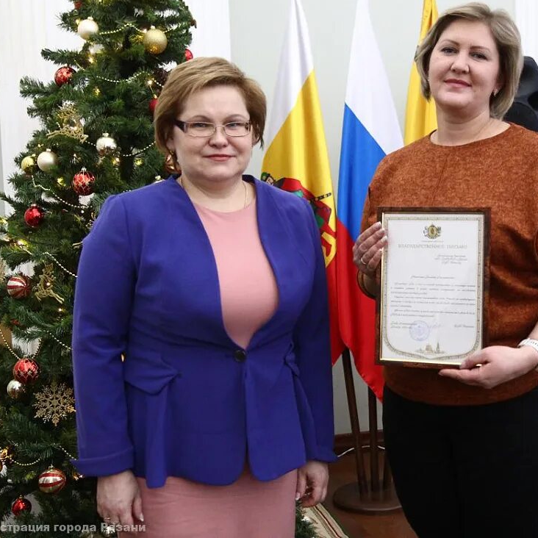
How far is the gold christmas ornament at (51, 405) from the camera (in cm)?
215.2
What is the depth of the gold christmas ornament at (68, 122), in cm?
218.8
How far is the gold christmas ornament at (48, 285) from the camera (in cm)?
214.8
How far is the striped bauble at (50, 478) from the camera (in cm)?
202.5
